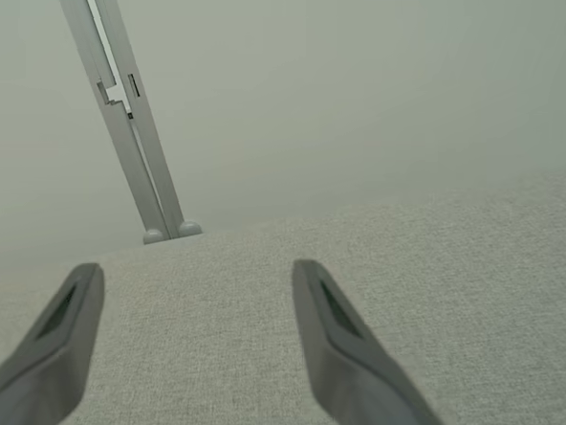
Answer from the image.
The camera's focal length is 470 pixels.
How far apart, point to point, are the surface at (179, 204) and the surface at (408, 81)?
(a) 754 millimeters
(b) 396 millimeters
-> (b)
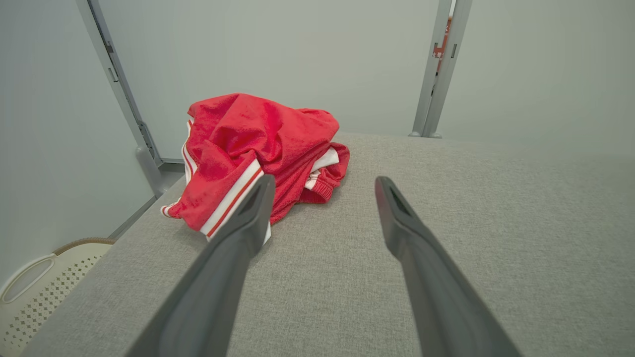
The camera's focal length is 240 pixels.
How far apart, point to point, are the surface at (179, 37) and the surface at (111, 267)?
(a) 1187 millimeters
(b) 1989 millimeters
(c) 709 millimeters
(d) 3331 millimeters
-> (c)
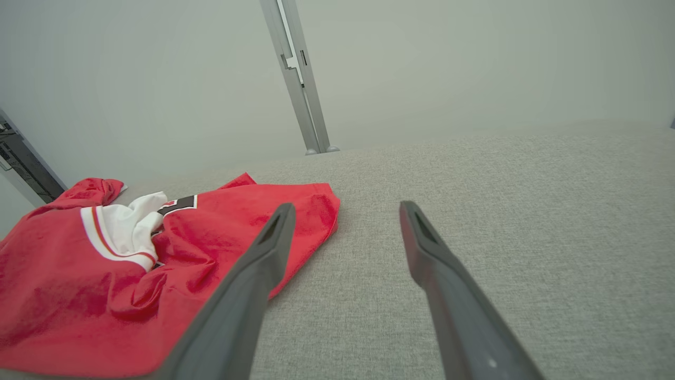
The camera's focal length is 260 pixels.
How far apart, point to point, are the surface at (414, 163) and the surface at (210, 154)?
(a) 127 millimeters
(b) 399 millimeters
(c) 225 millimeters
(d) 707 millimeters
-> (d)
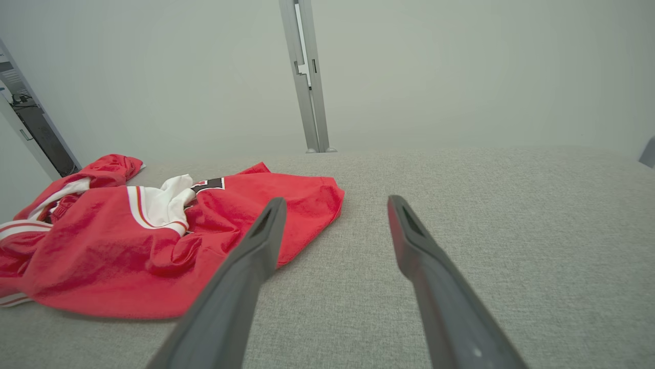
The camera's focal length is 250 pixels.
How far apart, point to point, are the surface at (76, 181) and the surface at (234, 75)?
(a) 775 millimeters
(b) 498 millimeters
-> (b)
